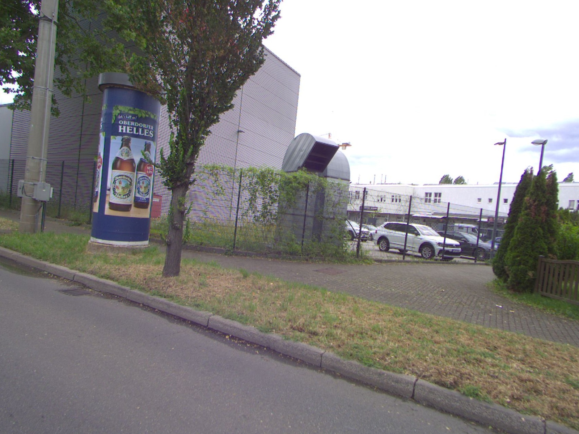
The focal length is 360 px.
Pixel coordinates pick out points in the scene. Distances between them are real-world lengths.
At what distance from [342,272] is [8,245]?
340 inches

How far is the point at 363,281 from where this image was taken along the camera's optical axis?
936 cm

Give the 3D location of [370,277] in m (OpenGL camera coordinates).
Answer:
(2.31, -1.68, -10.26)

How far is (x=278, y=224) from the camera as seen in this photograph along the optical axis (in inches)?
461

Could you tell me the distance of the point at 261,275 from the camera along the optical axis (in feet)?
24.7

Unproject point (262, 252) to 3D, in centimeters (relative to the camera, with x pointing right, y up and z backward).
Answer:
(-92, -114, -1201)

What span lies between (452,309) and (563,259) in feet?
16.5

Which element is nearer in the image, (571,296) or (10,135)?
(571,296)

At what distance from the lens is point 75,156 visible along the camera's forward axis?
68.1 ft

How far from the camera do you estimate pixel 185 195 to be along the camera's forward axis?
6.49 metres

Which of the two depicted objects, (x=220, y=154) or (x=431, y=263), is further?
(x=220, y=154)

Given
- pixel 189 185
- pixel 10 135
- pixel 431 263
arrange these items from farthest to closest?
1. pixel 10 135
2. pixel 431 263
3. pixel 189 185

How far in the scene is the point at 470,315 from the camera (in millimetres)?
6916

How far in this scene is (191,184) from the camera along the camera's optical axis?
655 centimetres

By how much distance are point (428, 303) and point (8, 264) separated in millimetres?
9402

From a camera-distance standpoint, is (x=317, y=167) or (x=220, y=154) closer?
(x=317, y=167)

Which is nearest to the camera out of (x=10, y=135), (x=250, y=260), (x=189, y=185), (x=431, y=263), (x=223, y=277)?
(x=189, y=185)

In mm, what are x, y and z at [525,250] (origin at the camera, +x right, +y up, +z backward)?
(6305, -877, -9642)

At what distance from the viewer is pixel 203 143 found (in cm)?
638

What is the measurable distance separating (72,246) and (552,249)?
40.1ft

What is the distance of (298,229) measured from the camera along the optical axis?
39.1 ft

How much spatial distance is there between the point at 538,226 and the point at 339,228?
19.1 ft

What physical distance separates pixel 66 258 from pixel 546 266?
38.4ft
